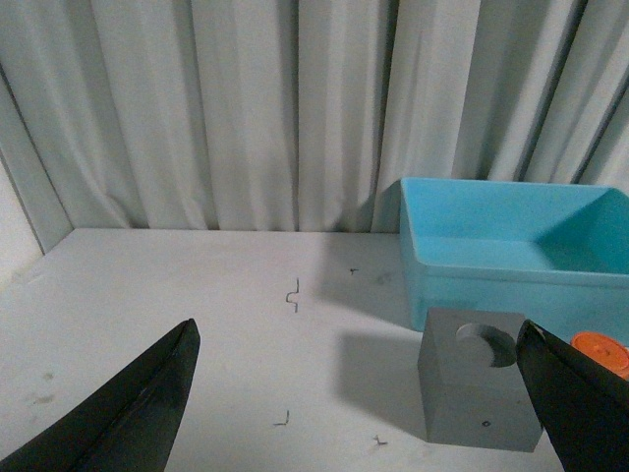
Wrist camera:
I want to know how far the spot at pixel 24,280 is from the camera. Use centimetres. ~55.7 cm.
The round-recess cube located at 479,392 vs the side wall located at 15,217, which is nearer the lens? The round-recess cube.
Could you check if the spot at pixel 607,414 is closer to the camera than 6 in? Yes.
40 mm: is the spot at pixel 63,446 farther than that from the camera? Yes.
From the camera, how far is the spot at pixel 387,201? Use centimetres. ~62.2 cm.
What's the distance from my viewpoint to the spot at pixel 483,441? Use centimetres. ~33.9 cm.
